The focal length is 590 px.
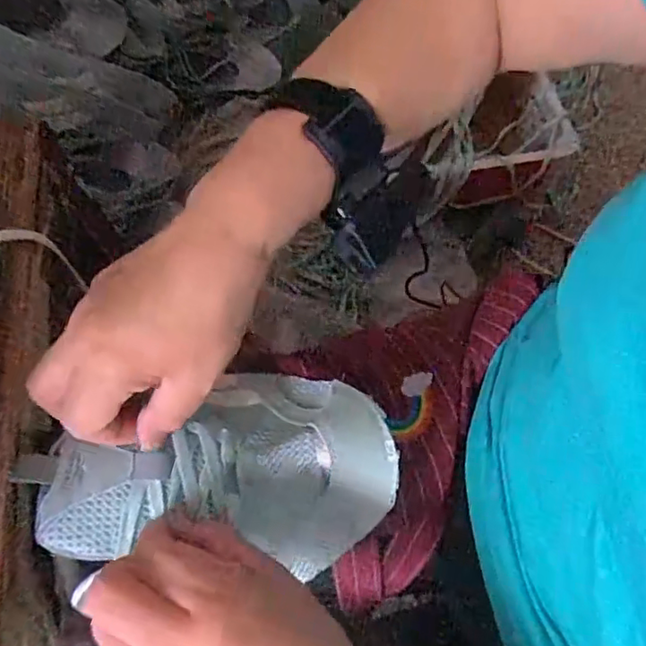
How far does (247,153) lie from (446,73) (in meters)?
0.12

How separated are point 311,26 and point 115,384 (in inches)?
35.88

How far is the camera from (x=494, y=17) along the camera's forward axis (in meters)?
0.30

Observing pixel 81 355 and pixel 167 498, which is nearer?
pixel 81 355

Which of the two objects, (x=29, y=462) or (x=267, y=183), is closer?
(x=267, y=183)

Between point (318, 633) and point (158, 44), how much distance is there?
701 mm

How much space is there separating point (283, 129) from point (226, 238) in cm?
5.9

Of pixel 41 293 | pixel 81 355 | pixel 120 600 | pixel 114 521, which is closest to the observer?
pixel 120 600

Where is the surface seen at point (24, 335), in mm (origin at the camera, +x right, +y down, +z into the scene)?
(-191, 8, 378)

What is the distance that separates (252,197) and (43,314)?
0.20 meters

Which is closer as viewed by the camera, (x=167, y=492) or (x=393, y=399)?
(x=167, y=492)

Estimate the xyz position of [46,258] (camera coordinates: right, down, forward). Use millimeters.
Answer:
(-190, -44, 404)

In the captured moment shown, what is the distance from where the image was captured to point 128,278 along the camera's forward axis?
27.9cm

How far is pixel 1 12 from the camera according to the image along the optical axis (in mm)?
646

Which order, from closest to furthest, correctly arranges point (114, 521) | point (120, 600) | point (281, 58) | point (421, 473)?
point (120, 600) → point (114, 521) → point (421, 473) → point (281, 58)

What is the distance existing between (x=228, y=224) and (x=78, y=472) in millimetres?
162

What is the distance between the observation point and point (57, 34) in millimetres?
676

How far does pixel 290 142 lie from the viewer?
280mm

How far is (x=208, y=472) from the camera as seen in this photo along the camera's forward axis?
1.053 feet

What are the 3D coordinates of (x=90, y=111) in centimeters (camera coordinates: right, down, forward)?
(-25.1, -22.9, 63.4)

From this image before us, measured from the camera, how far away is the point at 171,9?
2.370ft

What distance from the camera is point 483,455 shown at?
347 mm

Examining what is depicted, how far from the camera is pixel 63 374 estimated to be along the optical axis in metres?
0.29
